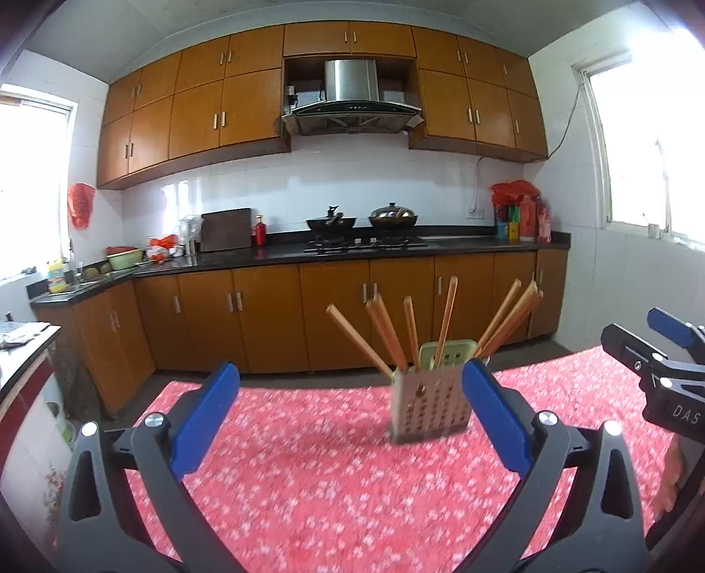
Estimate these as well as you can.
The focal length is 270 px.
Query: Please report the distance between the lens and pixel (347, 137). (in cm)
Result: 177.7 centimetres
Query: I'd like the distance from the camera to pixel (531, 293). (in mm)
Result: 276 millimetres
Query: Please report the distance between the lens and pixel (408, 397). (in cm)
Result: 33.1 centimetres
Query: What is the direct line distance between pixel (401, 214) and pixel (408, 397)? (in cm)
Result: 139.0 centimetres
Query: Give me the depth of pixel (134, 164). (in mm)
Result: 1314 millimetres
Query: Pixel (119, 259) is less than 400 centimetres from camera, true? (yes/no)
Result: yes
